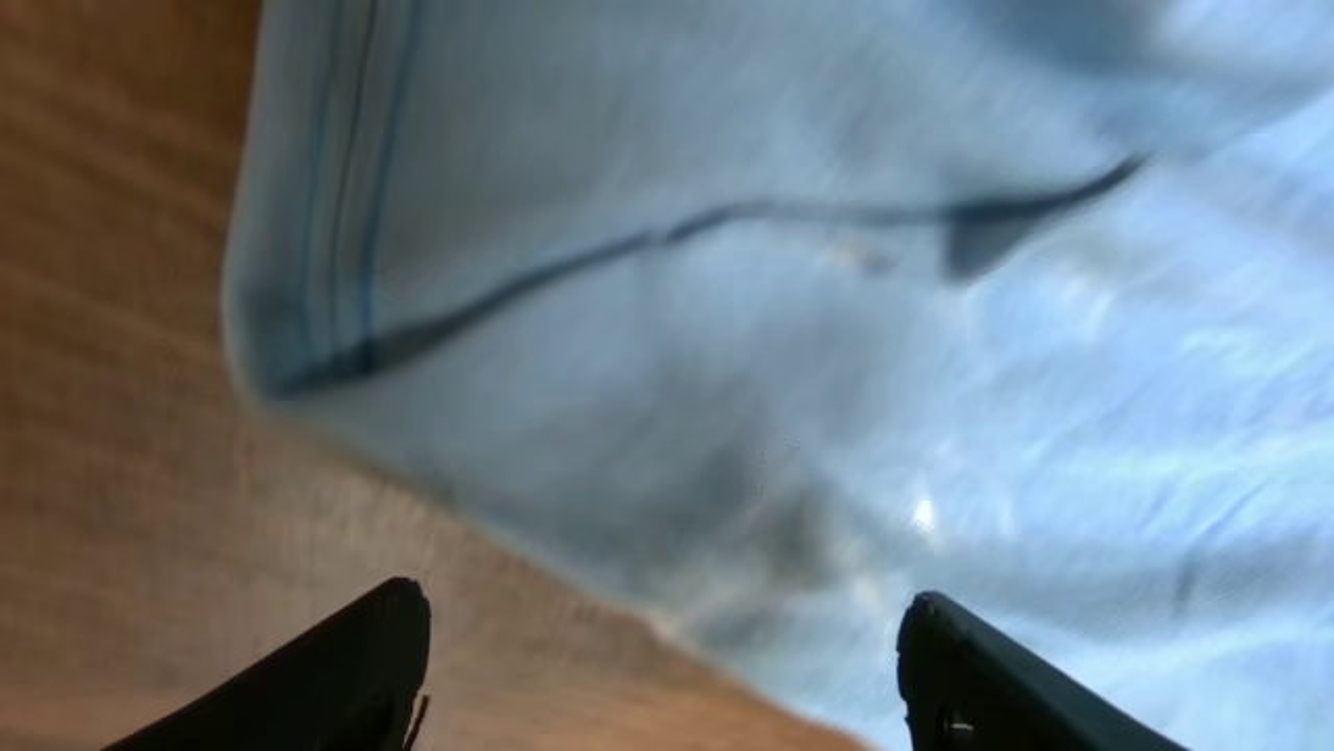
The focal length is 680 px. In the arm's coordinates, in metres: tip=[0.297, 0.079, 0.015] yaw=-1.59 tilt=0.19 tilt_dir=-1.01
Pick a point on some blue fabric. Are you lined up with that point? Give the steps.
Blue fabric: at (776, 428)
Where the gripper would land: (641, 517)
Gap right in the picture ≈ 0.024 m
Gap up in the picture ≈ 0.016 m
Picture right, in the arm's axes = (cos(yaw), sin(yaw)) = (cos(-1.59), sin(-1.59)) = (-0.019, -1.000)
Picture up, in the arm's axes = (-sin(yaw), cos(yaw)) = (1.000, -0.019)
Move = gap right * picture right + gap up * picture up = 0.024 * (-0.019, -1.000) + 0.016 * (1.000, -0.019) = (0.016, -0.024) m
New position = tip + move = (0.297, 0.079) + (0.016, -0.024) = (0.313, 0.055) m
Length of the move = sqrt(0.016^2 + (-0.024)^2) = 0.029 m
Lined up (within 0.02 m)? 0.029 >= 0.02, so no
